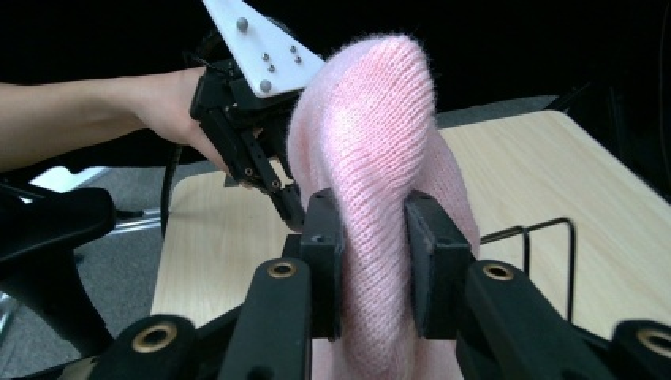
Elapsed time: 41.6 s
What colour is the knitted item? Light pink.
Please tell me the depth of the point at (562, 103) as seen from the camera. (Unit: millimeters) 1271 mm
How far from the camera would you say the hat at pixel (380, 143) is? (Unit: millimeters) 90 mm
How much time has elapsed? 41.6 s
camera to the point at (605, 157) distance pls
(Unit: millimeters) 464 mm
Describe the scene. A black gripper holds a soft pink knitted item above a light wooden table. A person's arm reaches in from the left, with the hand at another black gripper device. The floor is grey and the background is dark.
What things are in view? A knitted fabric item, black gripper jaws, a second gripper with a white plate, a person's arm, a wooden table, a black wire stand and part of a chair.
